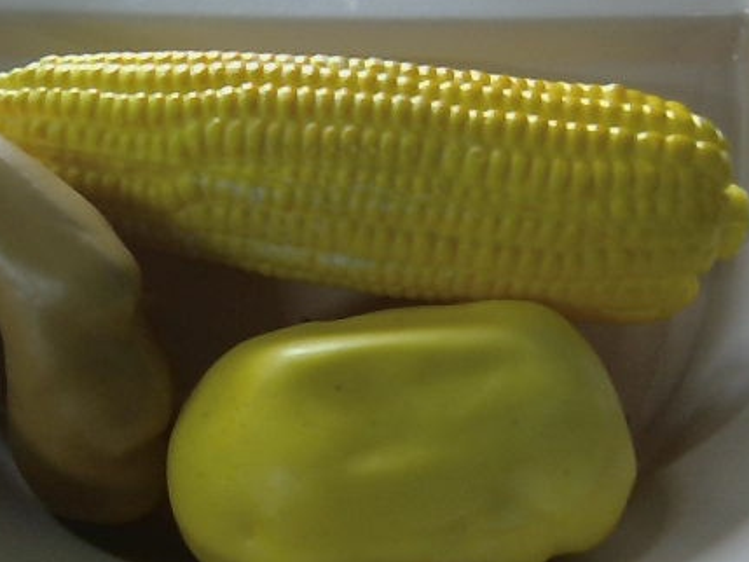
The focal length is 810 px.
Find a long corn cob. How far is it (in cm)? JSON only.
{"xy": [428, 184], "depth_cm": 15.0}
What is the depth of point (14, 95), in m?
0.16
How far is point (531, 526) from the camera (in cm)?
14.0
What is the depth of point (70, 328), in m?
0.14
